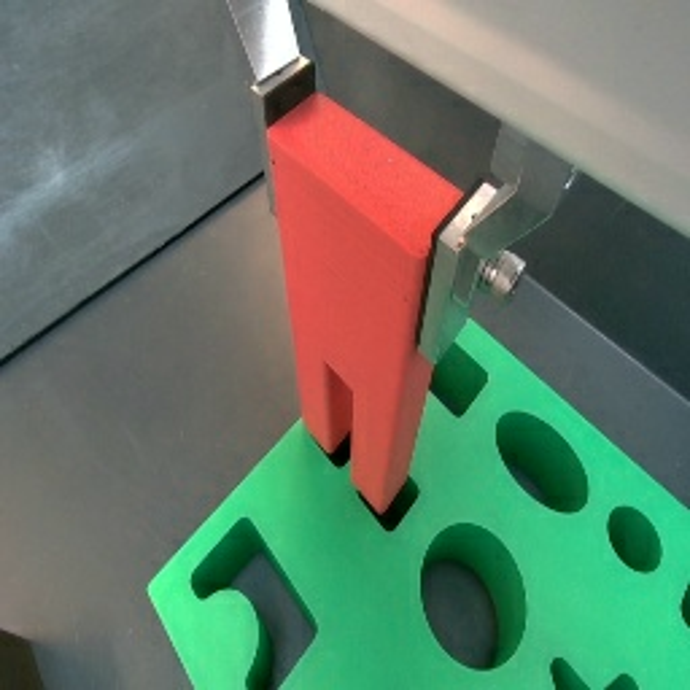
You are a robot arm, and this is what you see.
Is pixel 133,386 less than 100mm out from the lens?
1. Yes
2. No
2

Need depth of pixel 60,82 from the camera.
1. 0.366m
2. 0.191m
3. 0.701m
1

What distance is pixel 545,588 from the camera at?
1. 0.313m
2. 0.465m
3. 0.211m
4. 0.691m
3

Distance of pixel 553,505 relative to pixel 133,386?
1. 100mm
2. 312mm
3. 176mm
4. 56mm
2

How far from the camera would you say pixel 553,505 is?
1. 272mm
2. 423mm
1

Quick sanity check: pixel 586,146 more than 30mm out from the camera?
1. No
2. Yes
2

